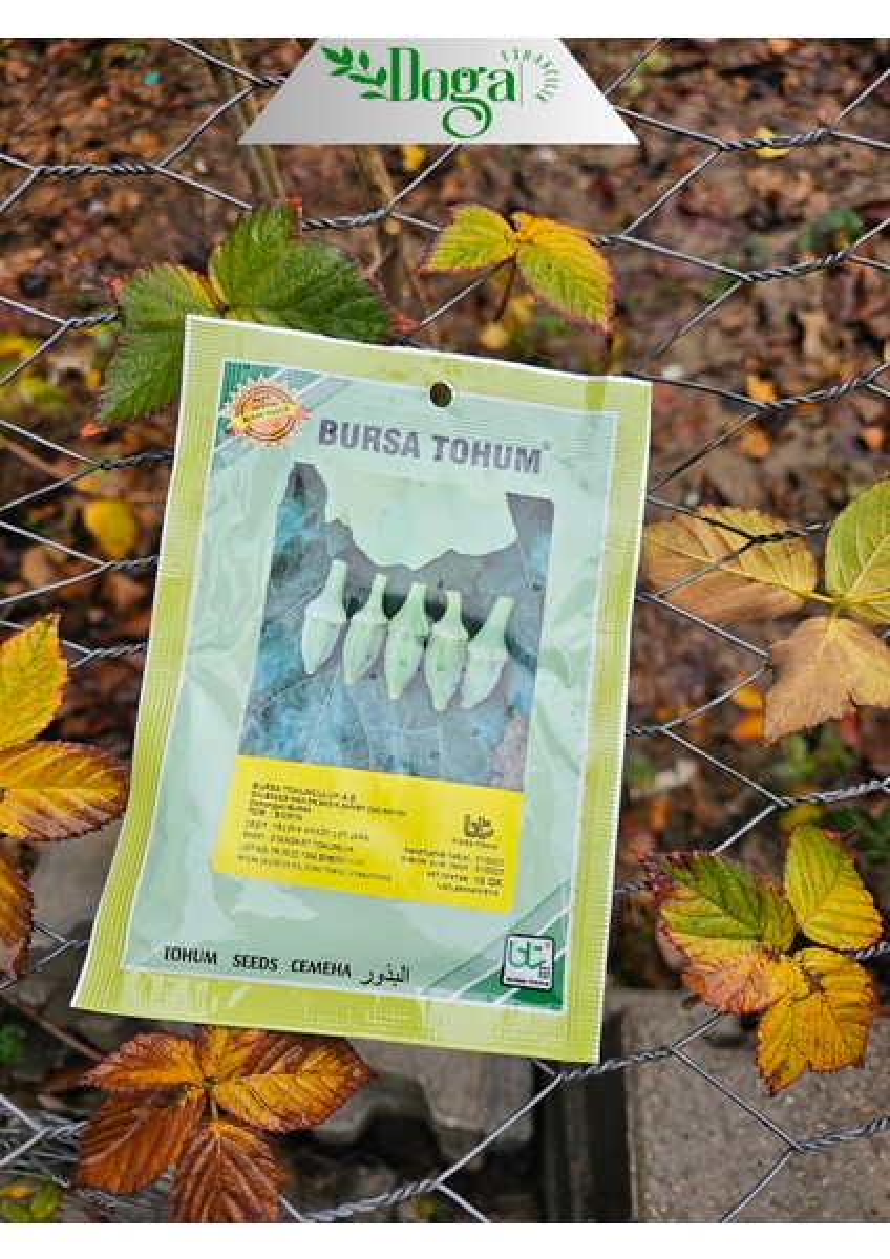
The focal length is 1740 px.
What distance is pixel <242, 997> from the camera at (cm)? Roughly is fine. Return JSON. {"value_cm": 39}
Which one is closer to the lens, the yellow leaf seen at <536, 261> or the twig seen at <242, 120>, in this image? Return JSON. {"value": "yellow leaf"}
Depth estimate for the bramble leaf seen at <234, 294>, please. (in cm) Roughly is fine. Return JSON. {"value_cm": 41}
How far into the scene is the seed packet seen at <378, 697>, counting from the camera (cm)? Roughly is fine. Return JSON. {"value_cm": 41}
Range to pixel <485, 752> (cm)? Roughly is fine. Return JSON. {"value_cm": 40}
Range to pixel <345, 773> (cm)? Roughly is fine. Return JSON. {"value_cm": 40}
